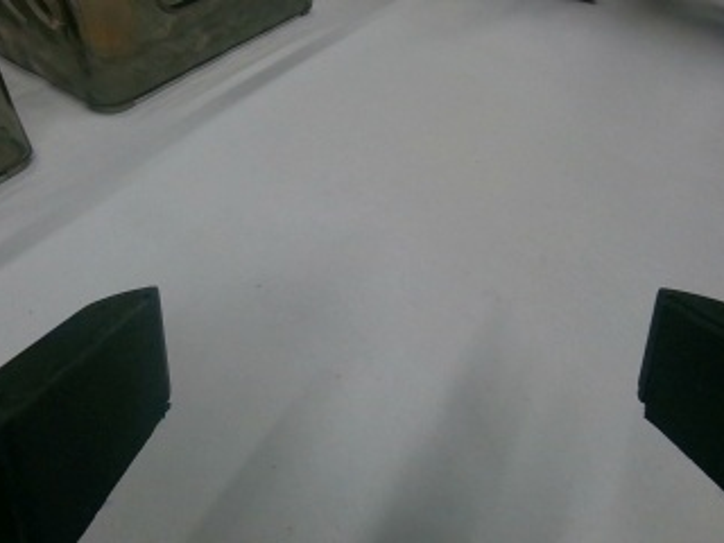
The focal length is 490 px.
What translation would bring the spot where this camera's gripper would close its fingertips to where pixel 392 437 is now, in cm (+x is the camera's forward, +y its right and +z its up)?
(2.0, -0.1, -3.9)

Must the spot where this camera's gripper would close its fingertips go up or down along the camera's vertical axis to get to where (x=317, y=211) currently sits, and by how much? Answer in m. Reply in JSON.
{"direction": "up", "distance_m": 0.029}

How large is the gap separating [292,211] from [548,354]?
0.331ft

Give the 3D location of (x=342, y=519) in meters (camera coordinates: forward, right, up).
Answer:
(0.118, -0.005, -0.060)

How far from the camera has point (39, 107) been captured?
194 mm

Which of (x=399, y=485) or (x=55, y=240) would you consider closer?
(x=399, y=485)

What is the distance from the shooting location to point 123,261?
15.4cm

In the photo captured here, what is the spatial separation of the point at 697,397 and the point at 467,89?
21.6 cm

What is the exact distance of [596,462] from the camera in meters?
0.14

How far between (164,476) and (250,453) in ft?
0.07

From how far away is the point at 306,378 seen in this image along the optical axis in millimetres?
140

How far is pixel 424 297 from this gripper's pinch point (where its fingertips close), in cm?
5.4

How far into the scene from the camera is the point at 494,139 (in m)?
0.23

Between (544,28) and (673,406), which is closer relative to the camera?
(673,406)

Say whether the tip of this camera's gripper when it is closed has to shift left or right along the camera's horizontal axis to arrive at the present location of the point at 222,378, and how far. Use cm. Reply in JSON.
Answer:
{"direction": "left", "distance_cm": 4.8}

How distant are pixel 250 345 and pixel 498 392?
75mm

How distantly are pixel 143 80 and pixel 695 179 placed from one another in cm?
25.7

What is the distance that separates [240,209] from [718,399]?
0.15 m

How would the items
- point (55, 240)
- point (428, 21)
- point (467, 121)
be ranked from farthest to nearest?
point (428, 21)
point (467, 121)
point (55, 240)

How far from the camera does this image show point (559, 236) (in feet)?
0.64

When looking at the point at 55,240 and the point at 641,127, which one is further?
the point at 641,127

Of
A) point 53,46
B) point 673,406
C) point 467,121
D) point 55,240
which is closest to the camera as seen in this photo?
point 673,406

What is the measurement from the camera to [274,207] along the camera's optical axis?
180mm

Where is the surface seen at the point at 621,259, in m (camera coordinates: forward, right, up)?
(0.194, 0.102, 0.005)

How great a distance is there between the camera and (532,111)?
253 millimetres

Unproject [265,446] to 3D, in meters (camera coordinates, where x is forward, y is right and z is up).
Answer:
(0.126, -0.025, -0.045)

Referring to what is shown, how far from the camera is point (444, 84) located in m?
0.26
